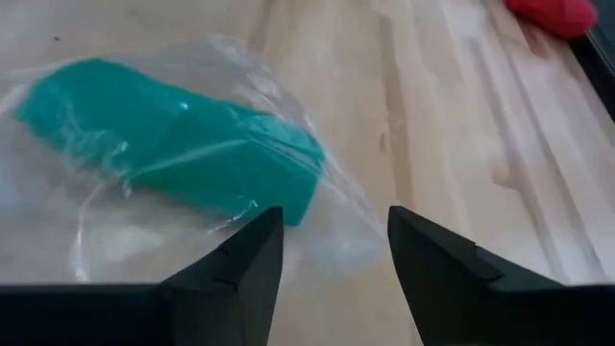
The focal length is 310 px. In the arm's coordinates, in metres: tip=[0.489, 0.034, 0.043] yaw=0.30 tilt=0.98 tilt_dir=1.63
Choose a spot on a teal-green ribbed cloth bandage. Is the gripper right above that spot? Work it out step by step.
Teal-green ribbed cloth bandage: pixel (209, 150)
Where the gripper would land: (292, 265)
Error right in the image ≈ -0.048 m
Error up in the image ≈ 0.036 m
Image right, in the arm's axes = (cos(yaw), sin(yaw)) = (cos(0.30), sin(0.30)) = (0.955, 0.296)
Image up, in the arm's axes = (-sin(yaw), cos(yaw)) = (-0.296, 0.955)
Move = error right × image right + error up × image up = -0.048 × (0.955, 0.296) + 0.036 × (-0.296, 0.955) = (-0.056, 0.020) m
New position = tip + move = (0.489, 0.034) + (-0.056, 0.020) = (0.433, 0.054) m
Length of the move = √((-0.056)² + 0.020²) = 0.059 m
Lined up (within 0.02 m)? 0.059 ≥ 0.02, so no
